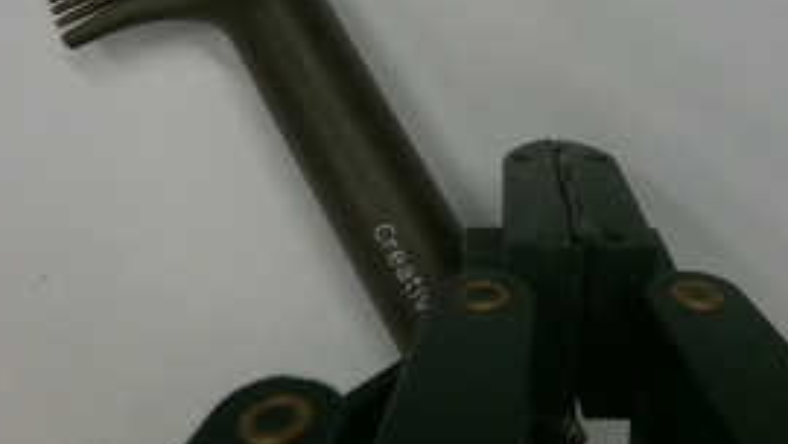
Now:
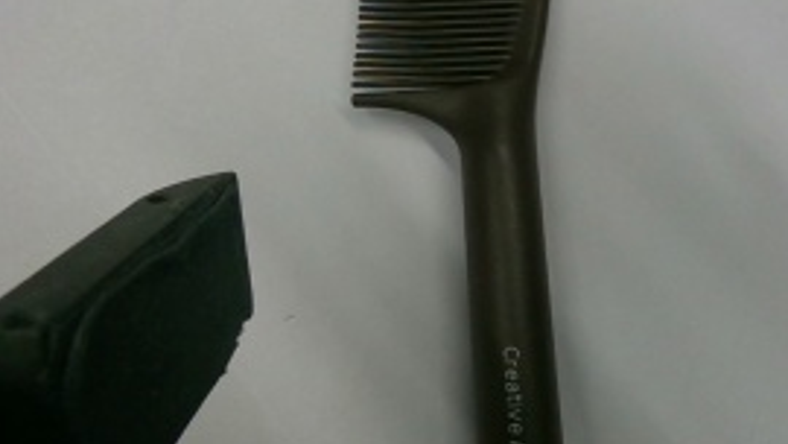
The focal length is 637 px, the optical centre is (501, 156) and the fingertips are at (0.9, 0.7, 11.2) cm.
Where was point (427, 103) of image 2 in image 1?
out of view
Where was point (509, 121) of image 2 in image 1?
out of view
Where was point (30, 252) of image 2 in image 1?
out of view
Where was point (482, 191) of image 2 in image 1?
[268, 60]
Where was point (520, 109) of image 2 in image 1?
out of view
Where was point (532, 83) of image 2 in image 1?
out of view
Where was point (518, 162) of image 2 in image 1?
[293, 4]
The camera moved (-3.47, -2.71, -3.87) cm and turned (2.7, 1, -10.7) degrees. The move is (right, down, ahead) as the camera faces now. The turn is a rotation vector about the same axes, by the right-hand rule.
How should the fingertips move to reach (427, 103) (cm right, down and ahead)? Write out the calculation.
Match in image 1: out of view, so can't triangulate
Depth by eye ~ 15.5 cm
Right of the camera = (x - centre x) * depth / focal length = (427 - 501) * 15.5 / 637 = -1.8 cm
Down from the camera = (y - centre y) * depth / focal length = (103 - 156) * 15.5 / 637 = -1.3 cm
From the fingertips = (right, down, depth) - fingertips = (-1.8, -1.3, 15.5) - (0.9, 0.7, 11.2) = (-2.7, -2.0, 4.3) cm
Between the fingers? no
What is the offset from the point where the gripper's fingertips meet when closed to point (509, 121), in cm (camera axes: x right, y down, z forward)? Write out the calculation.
Match in image 1: out of view, so can't triangulate
Depth by eye ~ 15.2 cm
Right of the camera = (x - centre x) * depth / focal length = (509 - 501) * 15.2 / 637 = 0.2 cm
Down from the camera = (y - centre y) * depth / focal length = (121 - 156) * 15.2 / 637 = -0.8 cm
From the fingertips = (right, down, depth) - fingertips = (0.2, -0.8, 15.2) - (0.9, 0.7, 11.2) = (-0.7, -1.5, 4.0) cm
Between the fingers? no
